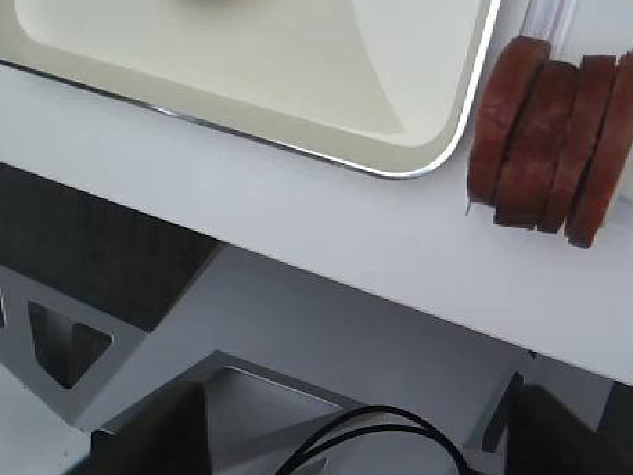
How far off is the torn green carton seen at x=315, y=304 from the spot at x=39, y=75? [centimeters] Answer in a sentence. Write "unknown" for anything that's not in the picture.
unknown
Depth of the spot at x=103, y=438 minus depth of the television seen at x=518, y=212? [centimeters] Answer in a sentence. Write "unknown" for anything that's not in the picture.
unknown
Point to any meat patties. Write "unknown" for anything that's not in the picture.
x=554, y=143
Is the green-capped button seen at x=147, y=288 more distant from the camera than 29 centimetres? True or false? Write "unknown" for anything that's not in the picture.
unknown
